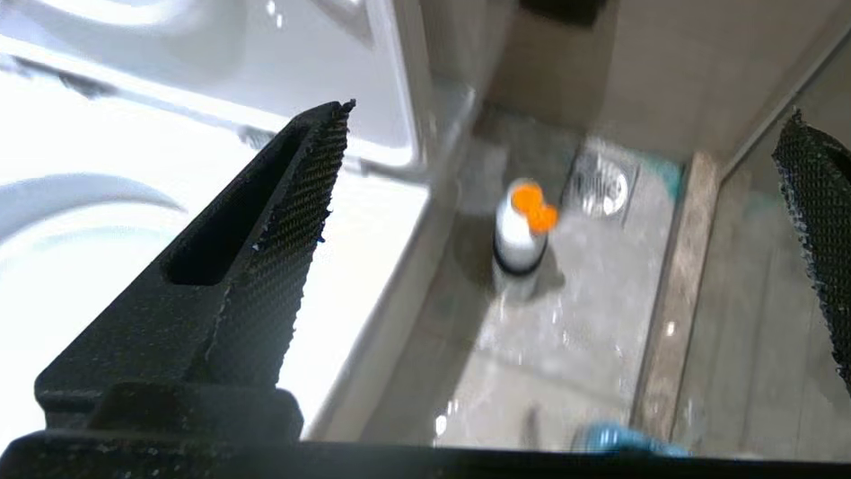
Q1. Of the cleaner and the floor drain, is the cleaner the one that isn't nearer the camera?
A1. no

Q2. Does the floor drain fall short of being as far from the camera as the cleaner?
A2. no

